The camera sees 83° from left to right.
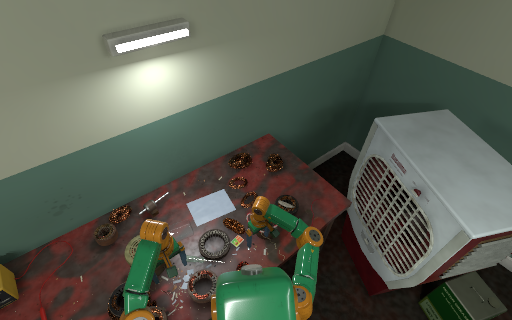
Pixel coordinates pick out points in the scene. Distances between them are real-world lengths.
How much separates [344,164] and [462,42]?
1334 mm

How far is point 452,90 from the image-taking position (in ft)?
6.200

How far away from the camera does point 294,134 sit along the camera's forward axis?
2141mm

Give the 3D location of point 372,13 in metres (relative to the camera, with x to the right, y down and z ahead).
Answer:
(0.751, -0.945, 1.853)

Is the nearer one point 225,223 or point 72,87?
point 72,87

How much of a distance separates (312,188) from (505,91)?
1.272 m

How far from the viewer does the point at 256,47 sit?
4.634 ft

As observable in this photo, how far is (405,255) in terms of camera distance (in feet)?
5.213

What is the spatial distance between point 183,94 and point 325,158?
177.2 cm

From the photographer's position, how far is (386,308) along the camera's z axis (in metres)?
1.867

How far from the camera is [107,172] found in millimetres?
1298

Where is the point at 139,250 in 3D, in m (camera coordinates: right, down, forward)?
(-0.271, 0.210, 0.668)

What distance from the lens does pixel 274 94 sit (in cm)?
171.6

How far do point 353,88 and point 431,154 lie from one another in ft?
3.525

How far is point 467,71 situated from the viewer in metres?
1.778

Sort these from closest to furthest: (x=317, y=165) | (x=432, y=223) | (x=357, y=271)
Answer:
(x=432, y=223) → (x=357, y=271) → (x=317, y=165)

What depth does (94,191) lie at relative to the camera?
1.315 metres

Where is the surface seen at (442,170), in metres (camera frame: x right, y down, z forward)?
(0.844, 0.047, 1.300)

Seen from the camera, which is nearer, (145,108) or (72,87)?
(72,87)

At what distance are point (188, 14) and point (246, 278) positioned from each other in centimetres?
99.0

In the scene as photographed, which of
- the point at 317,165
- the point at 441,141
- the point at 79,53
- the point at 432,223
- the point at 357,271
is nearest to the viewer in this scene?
the point at 79,53

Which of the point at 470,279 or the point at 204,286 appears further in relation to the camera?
the point at 470,279

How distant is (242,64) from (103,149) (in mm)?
748
